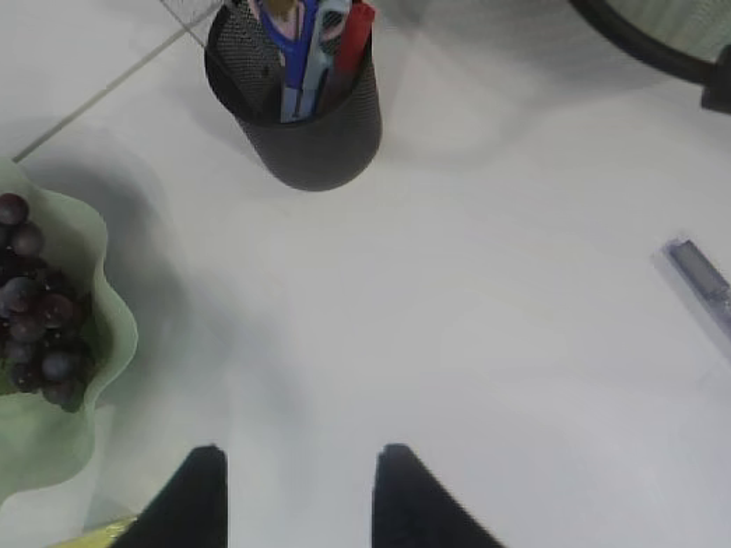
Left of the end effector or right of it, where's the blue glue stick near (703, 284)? right
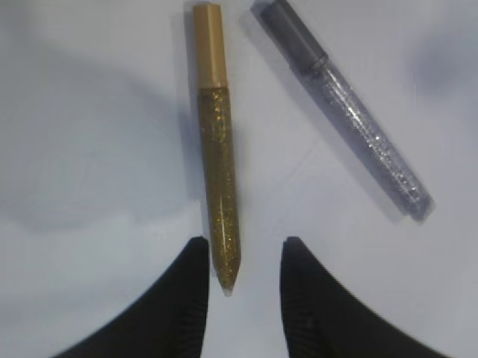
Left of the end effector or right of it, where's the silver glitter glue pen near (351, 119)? right
